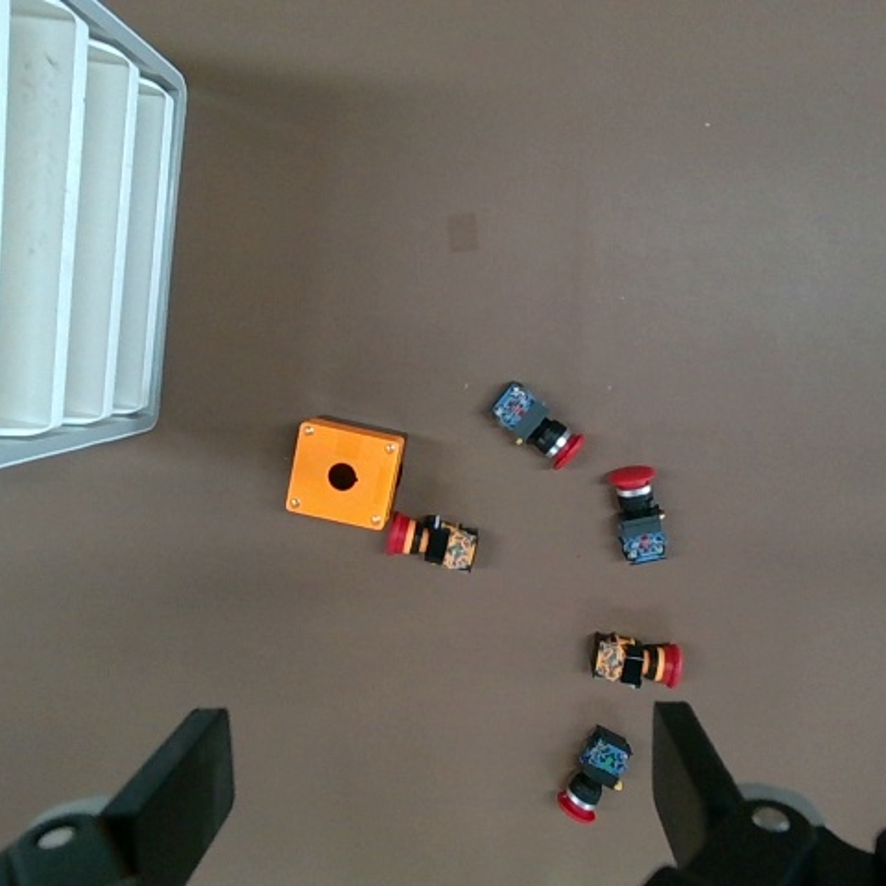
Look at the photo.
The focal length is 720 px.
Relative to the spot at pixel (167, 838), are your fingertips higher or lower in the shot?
The fingertips are higher in the shot.
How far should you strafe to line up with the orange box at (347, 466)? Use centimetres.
For the orange box at (347, 466): 10.2 cm to the left.
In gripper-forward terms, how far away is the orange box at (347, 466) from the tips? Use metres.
Around 0.395 m to go.
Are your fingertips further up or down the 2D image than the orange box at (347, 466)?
In the 2D image, the fingertips appear further down.
